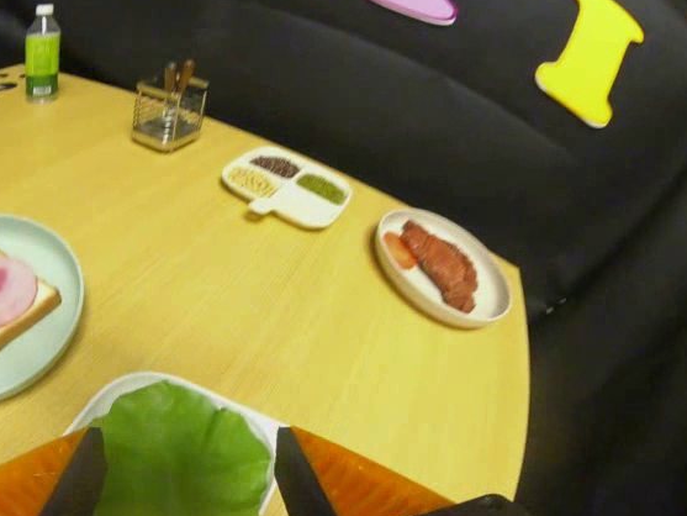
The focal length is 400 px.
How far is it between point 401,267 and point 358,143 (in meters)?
0.300

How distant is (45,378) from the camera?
0.218m

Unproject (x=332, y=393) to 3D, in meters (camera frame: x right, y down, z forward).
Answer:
(-0.004, 0.128, 0.324)

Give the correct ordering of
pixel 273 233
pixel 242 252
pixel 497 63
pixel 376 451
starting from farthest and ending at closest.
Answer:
pixel 497 63
pixel 273 233
pixel 242 252
pixel 376 451

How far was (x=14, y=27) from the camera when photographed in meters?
0.580

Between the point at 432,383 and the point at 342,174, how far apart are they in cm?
44.1

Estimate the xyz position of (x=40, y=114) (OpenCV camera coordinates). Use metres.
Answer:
(-0.468, -0.287, 0.484)

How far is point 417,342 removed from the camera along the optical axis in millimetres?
414

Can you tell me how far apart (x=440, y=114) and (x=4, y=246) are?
63.6 cm

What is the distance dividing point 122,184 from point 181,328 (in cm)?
24.3

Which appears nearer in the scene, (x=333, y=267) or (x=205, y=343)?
(x=205, y=343)

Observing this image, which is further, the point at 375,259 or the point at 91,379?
the point at 375,259

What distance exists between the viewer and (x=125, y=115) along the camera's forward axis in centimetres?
56.6

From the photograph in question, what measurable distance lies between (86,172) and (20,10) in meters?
0.701

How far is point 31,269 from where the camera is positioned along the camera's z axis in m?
0.245

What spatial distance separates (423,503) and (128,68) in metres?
0.864

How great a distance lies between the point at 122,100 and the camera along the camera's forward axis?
0.611 meters

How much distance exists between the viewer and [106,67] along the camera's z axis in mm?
642

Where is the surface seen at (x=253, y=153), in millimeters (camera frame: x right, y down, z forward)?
(-122, -173, 557)

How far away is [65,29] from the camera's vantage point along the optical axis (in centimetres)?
58.5

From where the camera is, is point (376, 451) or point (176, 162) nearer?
point (376, 451)

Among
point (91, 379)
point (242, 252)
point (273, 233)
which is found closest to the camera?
point (91, 379)

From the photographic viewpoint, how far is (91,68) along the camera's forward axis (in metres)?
0.646
